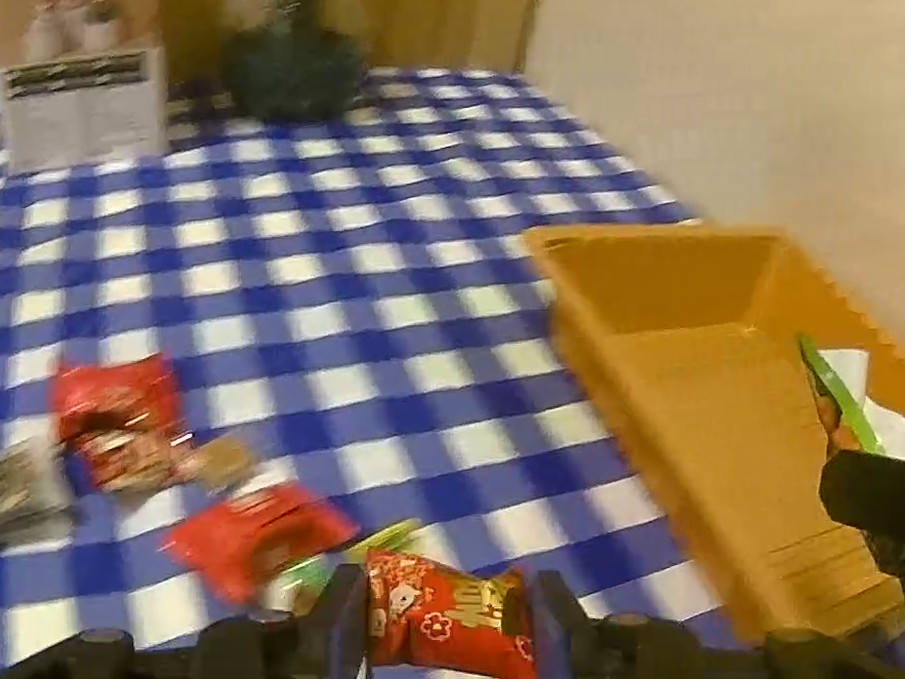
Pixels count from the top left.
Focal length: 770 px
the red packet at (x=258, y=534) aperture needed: 3.6 centimetres
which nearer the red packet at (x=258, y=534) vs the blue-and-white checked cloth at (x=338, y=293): the red packet
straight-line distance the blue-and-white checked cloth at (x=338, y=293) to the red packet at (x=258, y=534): 20.4 centimetres
